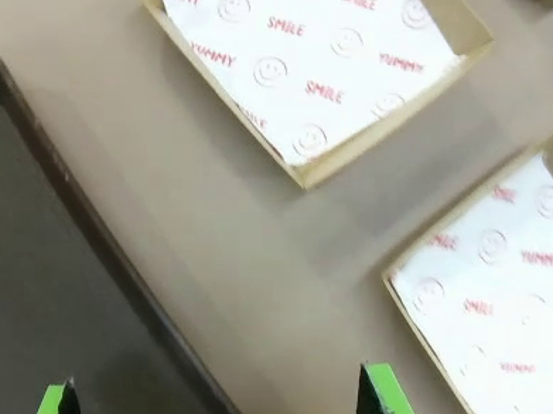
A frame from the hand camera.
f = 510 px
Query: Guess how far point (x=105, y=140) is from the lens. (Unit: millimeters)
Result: ~260 mm
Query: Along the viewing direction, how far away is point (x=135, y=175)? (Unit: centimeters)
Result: ~25.8 cm
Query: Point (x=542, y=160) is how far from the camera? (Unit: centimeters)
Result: ~26.3 cm
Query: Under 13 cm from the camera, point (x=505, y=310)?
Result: no
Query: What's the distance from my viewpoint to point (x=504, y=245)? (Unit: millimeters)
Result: ~257 mm
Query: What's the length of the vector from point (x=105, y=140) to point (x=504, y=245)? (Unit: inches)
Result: ~8.7 in
